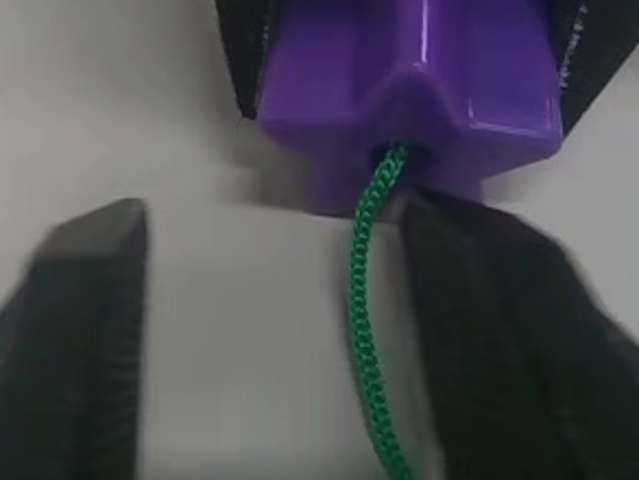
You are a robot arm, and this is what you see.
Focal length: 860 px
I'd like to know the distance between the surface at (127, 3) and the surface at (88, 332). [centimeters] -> About 6.9 centimeters.
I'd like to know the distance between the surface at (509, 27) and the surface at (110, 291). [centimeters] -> About 5.3 centimeters.
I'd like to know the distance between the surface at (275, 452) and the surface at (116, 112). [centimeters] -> About 5.0 centimeters.
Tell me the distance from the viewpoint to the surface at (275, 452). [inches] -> It's roughly 3.8 inches from the lens.
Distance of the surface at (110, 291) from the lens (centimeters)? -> About 7.6 centimeters from the camera.
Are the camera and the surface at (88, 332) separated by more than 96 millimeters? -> no
